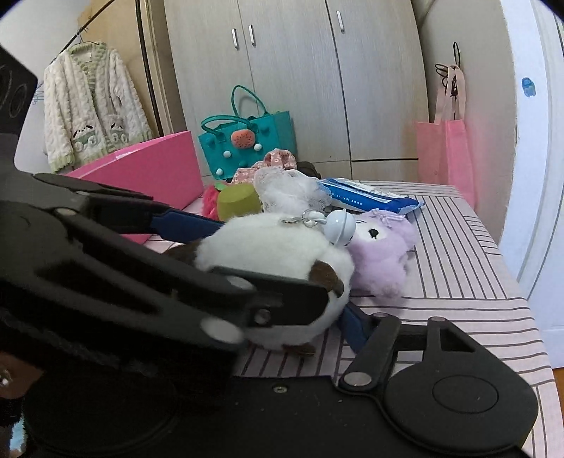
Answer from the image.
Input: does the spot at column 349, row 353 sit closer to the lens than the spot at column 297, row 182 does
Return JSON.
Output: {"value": true}
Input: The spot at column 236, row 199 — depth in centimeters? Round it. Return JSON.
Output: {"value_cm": 22}
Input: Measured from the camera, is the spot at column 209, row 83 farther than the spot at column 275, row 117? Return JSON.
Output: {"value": true}
